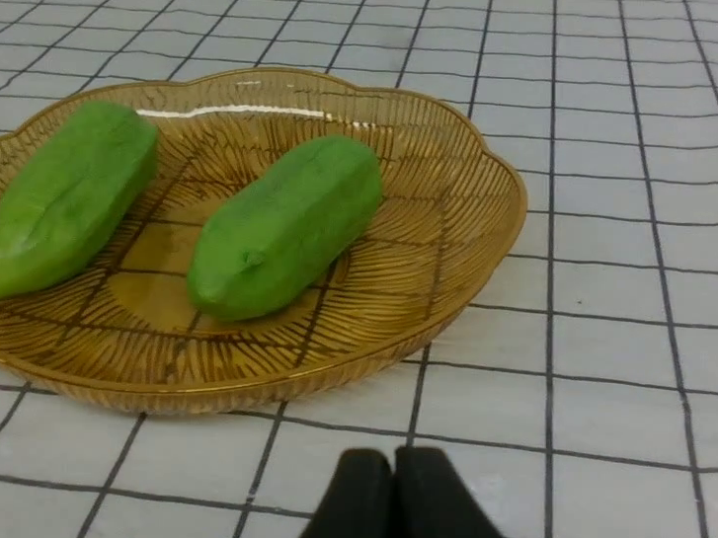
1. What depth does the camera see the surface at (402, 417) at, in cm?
The depth is 32.3 centimetres.
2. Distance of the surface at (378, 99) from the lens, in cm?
Its depth is about 46.0 centimetres.
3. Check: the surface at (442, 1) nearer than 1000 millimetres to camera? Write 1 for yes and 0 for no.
1
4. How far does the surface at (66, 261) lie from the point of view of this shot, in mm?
It's 367 millimetres away.
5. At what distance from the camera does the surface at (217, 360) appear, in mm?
The surface at (217, 360) sits about 348 millimetres away.
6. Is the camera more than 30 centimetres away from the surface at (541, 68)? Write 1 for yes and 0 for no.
1
